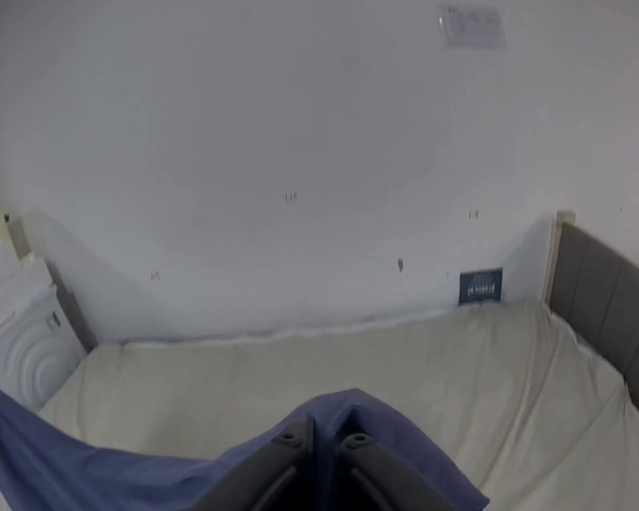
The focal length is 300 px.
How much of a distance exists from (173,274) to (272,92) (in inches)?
30.96

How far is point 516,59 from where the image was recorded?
29.26 inches

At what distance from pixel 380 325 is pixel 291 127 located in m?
0.73

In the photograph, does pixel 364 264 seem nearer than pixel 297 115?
No

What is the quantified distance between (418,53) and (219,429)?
124.1 centimetres

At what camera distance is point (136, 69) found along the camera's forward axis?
33.67 inches

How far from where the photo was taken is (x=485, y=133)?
0.85 m

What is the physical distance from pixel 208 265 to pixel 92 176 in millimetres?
656

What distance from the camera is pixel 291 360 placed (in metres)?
0.92

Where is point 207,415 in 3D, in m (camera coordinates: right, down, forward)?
(-0.319, 0.441, 0.731)

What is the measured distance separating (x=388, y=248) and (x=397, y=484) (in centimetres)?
99.9

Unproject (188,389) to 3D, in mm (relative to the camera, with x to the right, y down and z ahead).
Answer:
(-423, 417, 838)

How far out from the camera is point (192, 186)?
3.311 ft

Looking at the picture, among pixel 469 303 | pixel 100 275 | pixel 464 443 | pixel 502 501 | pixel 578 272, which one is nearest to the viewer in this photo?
pixel 502 501

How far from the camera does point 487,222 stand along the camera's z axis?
3.146 ft

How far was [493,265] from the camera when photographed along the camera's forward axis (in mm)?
1012

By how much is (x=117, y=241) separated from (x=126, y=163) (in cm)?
33.7

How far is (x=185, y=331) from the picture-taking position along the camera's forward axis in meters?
1.23

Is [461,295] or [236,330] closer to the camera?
[461,295]

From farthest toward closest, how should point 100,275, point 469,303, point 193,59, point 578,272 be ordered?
point 100,275 → point 469,303 → point 193,59 → point 578,272

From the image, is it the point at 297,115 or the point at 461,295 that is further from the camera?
the point at 461,295

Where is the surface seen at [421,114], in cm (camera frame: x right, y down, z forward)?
(31.7, -45.4, 86.3)

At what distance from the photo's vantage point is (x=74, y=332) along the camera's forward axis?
117.0 cm
